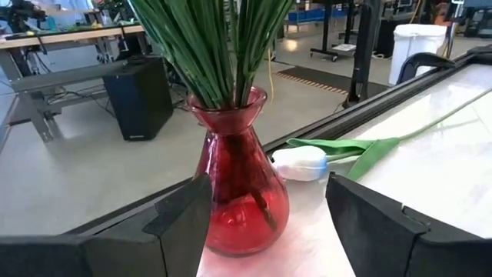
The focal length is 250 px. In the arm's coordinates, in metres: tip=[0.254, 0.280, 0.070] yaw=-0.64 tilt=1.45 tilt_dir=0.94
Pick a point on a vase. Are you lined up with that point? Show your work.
Vase: at (240, 201)
Spot straight below the gripper: below the image
Gap right in the image ≈ -0.017 m
Gap up in the image ≈ 0.022 m
Image right, in the arm's axes = (cos(yaw), sin(yaw)) = (cos(-0.64), sin(-0.64)) = (0.802, -0.597)
Image up, in the arm's axes = (-sin(yaw), cos(yaw)) = (0.597, 0.802)
Move = gap right × image right + gap up × image up = -0.017 × (0.802, -0.597) + 0.022 × (0.597, 0.802) = (-0.001, 0.028) m
Goal = tip + move = (0.254, 0.280) + (-0.001, 0.028) = (0.253, 0.308) m
Length of the move = √((-0.001)² + 0.028²) = 0.028 m
Lined up (within 0.02 m)? 0.028 ≥ 0.02, so no
